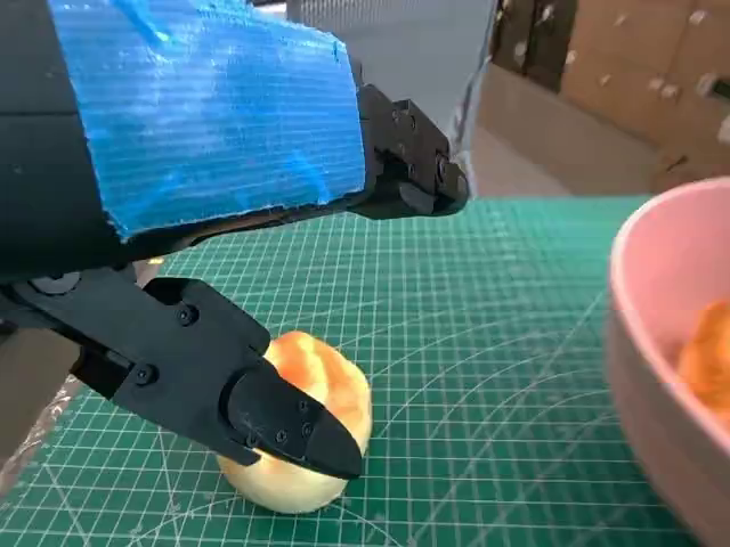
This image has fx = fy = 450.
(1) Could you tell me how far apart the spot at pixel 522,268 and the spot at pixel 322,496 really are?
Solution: 20.4 centimetres
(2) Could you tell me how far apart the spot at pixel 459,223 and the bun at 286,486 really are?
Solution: 24.4 centimetres
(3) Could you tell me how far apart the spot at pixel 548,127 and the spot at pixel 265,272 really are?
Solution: 212.0 centimetres
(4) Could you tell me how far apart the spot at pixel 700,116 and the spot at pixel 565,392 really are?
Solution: 175.0 centimetres
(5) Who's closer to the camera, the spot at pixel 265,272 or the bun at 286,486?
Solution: the bun at 286,486
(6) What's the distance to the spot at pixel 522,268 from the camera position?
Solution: 30.5 centimetres
